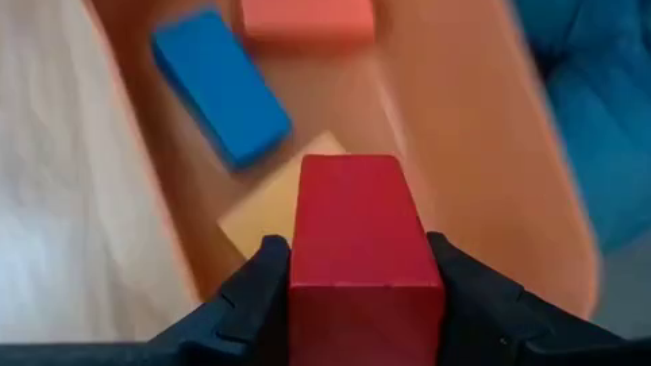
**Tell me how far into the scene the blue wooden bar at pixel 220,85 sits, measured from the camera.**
I'd estimate 17.2 cm.

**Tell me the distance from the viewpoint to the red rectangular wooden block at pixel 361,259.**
Somewhere near 8.4 cm.

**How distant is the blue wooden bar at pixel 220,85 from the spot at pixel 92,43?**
I'd say 6.7 cm.

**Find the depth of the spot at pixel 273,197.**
Approximately 17.2 cm.

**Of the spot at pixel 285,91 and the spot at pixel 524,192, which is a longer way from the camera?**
It would be the spot at pixel 285,91.

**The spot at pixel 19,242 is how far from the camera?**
The camera is 17.0 cm from the spot at pixel 19,242.

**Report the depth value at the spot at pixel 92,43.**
That's 18.8 cm.

